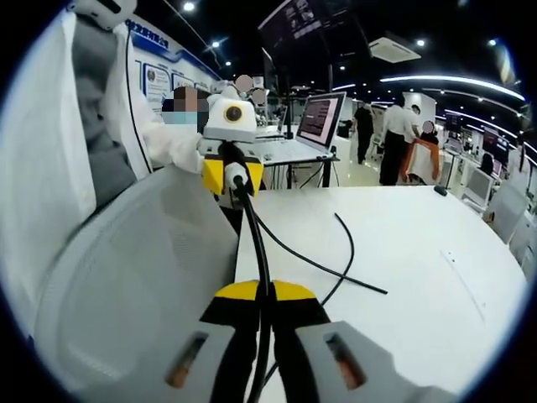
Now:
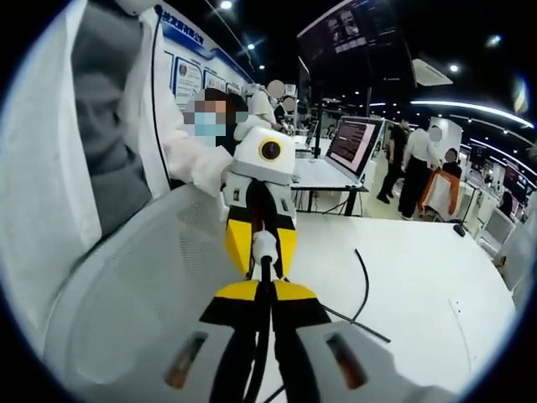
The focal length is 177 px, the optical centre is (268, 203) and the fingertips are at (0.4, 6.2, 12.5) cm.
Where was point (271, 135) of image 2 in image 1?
[233, 102]
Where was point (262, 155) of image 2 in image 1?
[227, 119]
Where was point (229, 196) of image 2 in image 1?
[203, 150]
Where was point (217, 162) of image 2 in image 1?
[191, 140]
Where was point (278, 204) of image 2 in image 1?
[246, 152]
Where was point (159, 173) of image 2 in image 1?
[140, 160]
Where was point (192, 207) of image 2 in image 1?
[174, 186]
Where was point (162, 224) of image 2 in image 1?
[148, 200]
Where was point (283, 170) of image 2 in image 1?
[246, 128]
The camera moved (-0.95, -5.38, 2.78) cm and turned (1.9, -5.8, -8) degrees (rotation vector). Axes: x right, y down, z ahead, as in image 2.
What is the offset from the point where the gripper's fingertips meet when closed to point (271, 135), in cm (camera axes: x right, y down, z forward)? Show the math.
Same point in image 1: (233, 102)
Lens distortion: too large to triangulate
Depth ≈ 20.4 cm
Right of the camera ≈ 0.4 cm
Down from the camera ≈ -8.2 cm
Offset = (right, down, depth) - fingertips = (0.4, -8.2, 20.4) - (0.4, 6.2, 12.5) = (0.0, -14.4, 7.9) cm
Between the fingers? no
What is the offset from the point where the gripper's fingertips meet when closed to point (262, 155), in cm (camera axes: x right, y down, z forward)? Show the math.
Same point in image 1: (227, 119)
Lens distortion: too large to triangulate
Depth ≈ 20.8 cm
Right of the camera = (x - centre x) × depth / focal length = (262 - 268) × 20.8 / 177 = -0.7 cm
Down from the camera = (y - centre y) × depth / focal length = (155 - 203) × 20.8 / 177 = -5.6 cm
Offset = (right, down, depth) - fingertips = (-0.7, -5.6, 20.8) - (0.4, 6.2, 12.5) = (-1.1, -11.8, 8.3) cm
Between the fingers? no
